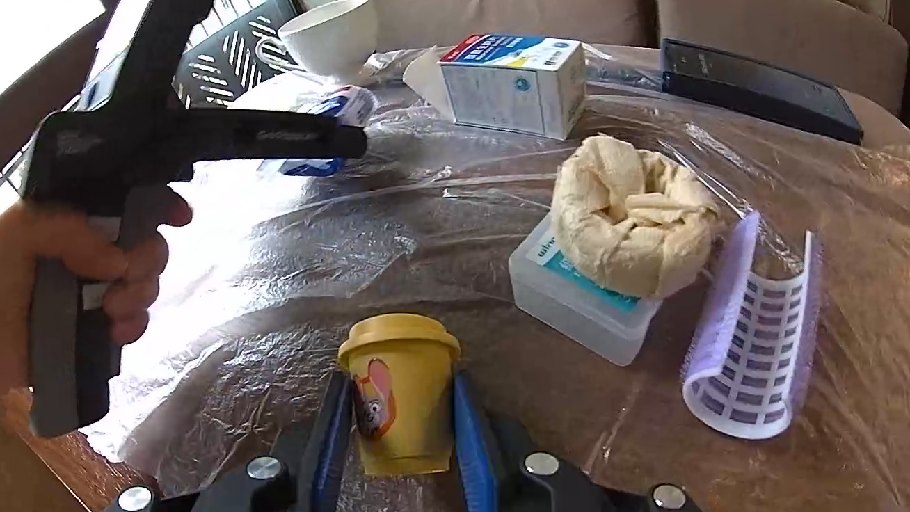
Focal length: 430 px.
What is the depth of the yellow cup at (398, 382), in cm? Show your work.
Actual size ≈ 4.6 cm
Endpoints: (397, 313), (401, 476)
Size in the image = √((401 - 397)² + (476 - 313)²) = 163 px
Distance from the camera = focal length × actual size / size in the image = 430 × 4.6 / 163 = 12.1 cm
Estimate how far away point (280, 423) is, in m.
0.162
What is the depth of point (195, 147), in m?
0.132
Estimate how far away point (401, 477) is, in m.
0.136
